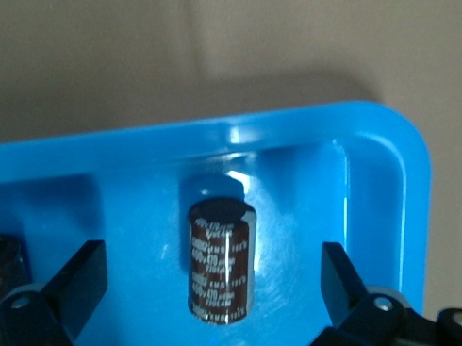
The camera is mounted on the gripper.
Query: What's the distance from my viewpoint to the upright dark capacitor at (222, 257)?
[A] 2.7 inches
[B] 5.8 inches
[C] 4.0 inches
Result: B
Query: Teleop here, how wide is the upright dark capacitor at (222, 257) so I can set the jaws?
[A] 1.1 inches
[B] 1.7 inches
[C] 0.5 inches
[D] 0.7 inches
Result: A
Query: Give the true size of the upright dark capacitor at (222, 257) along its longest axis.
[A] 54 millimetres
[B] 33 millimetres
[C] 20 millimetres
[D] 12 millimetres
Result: A
